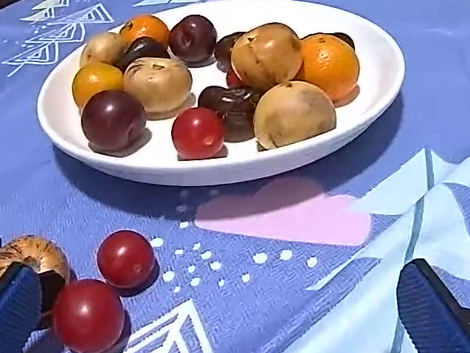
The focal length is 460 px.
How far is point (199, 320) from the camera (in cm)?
18.8
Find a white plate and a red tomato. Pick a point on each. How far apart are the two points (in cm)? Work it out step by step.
White plate: at (174, 172), depth ≈ 21.8 cm
Red tomato: at (195, 129), depth ≈ 24.9 cm
Difference across the image ≈ 2.3 cm
Depth difference = 24.9 - 21.8 = 3.1 cm
Total distance = √(difference across the image² + depth difference²) = √(2.3² + 3.1²) = 3.9 cm
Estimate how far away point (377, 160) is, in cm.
25.9
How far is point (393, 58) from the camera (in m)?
0.288
